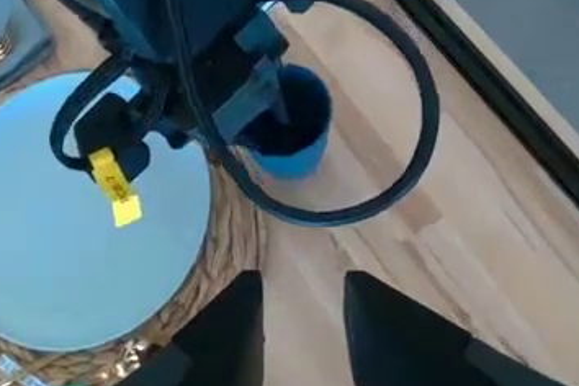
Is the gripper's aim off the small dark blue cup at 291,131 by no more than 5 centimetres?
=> Yes
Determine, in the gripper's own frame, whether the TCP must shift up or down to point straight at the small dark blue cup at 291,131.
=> down
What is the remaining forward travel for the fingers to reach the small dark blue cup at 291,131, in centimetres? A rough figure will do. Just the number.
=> 30
